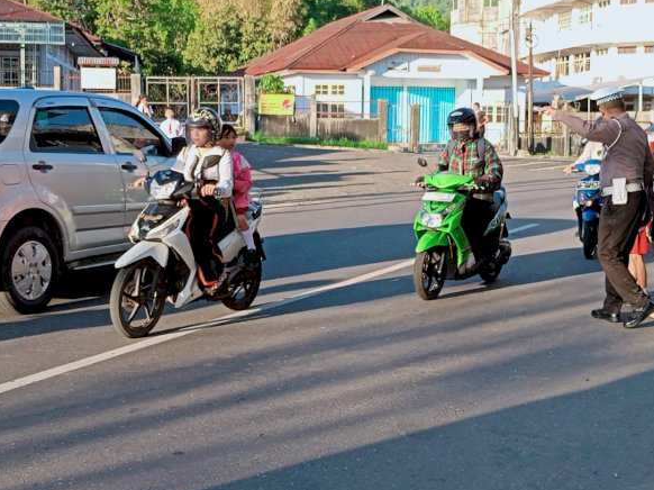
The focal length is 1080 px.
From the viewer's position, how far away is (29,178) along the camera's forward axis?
9109 mm

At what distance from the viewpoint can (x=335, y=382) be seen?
697cm

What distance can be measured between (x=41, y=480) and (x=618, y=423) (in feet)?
10.5

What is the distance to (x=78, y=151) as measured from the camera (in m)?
9.79

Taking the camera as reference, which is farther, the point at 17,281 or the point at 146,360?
the point at 17,281

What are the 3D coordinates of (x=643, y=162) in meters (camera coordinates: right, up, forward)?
(2.53, 0.66, 8.64)

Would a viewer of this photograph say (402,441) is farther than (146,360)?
No

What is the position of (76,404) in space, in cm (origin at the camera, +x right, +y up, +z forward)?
(-149, -94, 644)

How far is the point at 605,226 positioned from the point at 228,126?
3.20m

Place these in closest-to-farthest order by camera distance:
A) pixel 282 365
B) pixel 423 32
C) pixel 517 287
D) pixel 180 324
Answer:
pixel 282 365 < pixel 180 324 < pixel 517 287 < pixel 423 32

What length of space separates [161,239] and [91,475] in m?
3.11

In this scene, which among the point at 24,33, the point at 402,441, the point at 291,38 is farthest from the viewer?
the point at 291,38

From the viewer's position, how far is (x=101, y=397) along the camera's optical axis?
21.6ft

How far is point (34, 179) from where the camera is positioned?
9.16m

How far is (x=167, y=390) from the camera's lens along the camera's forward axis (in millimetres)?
6733

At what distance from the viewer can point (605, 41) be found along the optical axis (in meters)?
60.3

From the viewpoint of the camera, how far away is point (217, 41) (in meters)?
64.6

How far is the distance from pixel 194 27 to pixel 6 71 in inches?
1328

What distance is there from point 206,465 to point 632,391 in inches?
117

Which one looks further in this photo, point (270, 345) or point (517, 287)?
point (517, 287)

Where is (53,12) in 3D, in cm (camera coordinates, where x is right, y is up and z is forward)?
(-1503, 1275, 5941)

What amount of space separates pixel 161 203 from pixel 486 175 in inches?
135

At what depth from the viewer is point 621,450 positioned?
5.70 metres
